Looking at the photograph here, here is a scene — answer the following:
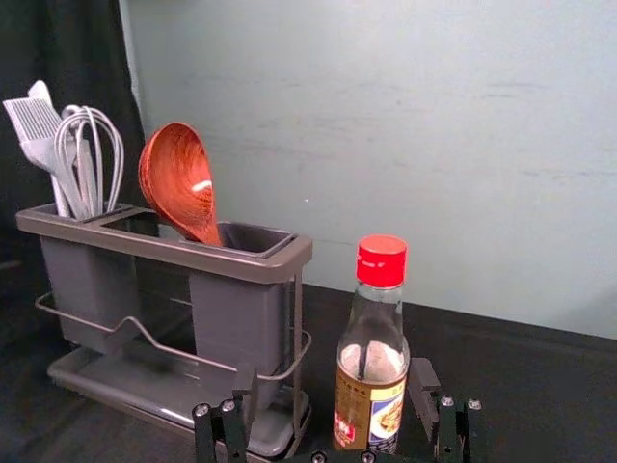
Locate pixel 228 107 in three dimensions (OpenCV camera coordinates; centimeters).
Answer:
(-17.3, -27.3, 82.9)

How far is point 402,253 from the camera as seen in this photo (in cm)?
21.0

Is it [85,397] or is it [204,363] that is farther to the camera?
[85,397]

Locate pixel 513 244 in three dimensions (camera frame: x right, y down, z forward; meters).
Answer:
(0.392, 0.023, 0.721)

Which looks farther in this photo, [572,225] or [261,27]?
[261,27]

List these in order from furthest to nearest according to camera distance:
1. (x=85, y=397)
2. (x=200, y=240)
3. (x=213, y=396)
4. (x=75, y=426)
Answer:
(x=85, y=397), (x=75, y=426), (x=213, y=396), (x=200, y=240)

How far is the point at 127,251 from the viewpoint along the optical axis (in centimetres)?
25.4

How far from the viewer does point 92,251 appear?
289 millimetres

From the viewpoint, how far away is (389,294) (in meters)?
0.217

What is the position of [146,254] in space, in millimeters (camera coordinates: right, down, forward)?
(-106, 14, 248)

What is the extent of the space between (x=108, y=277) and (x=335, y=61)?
596 mm

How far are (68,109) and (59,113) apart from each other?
0.599m

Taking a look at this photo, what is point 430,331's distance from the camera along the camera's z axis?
44.2 centimetres

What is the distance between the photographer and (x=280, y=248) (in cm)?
24.0

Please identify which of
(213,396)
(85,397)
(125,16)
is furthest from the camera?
(125,16)

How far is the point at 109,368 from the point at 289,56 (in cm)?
64.1

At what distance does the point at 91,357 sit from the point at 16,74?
653 millimetres

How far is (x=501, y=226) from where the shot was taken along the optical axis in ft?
2.354

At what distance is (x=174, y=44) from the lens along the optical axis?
0.823m

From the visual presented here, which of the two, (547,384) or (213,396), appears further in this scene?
(547,384)

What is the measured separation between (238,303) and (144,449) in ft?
0.488

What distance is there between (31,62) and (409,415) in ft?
2.918

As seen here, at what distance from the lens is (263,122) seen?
813 millimetres
